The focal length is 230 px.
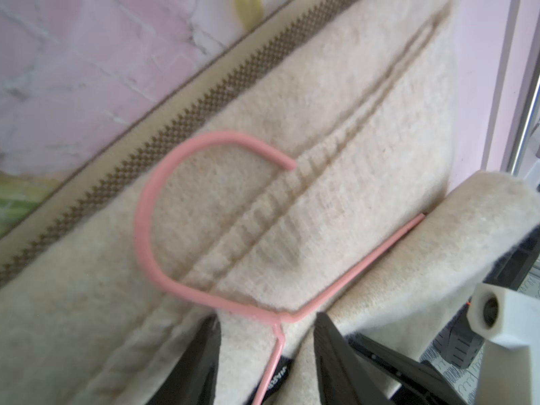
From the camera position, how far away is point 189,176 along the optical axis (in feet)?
0.231

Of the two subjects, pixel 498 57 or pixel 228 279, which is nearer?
pixel 228 279

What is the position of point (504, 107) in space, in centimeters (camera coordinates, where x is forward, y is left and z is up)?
(28.5, -29.4, 11.1)

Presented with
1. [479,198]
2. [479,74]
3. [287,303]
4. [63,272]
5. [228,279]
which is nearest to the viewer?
[63,272]

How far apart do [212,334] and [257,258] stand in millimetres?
30

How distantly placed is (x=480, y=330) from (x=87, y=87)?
0.238 metres

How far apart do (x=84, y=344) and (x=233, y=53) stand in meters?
0.104

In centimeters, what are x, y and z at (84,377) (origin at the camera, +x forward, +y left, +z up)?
(7.1, 5.8, -5.1)

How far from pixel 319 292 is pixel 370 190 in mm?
58

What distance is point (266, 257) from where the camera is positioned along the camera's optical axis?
0.301 ft

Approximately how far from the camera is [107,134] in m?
0.075

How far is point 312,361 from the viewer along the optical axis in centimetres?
13.6

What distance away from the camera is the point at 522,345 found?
130 mm

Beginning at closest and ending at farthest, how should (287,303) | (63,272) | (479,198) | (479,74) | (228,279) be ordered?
(63,272)
(228,279)
(287,303)
(479,198)
(479,74)

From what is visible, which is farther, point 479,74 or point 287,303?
point 479,74

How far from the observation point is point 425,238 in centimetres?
14.8

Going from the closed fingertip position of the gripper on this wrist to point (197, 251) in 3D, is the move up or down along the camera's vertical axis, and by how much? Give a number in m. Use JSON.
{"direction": "up", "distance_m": 0.033}

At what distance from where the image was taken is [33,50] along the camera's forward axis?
2.34 inches

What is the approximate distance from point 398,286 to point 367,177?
0.262 ft

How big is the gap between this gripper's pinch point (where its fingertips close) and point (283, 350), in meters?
0.040

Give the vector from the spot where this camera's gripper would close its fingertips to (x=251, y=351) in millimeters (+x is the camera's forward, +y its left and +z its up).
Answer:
(14, 8, -19)

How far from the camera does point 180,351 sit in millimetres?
84

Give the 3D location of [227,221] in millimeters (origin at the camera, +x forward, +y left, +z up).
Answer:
(79, 15, -6)

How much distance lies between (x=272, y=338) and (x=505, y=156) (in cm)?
33.3

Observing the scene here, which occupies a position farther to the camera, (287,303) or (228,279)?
(287,303)

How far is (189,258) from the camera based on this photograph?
0.249ft

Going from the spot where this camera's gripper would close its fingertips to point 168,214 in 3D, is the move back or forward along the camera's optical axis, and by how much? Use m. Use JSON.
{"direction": "back", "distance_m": 0.026}
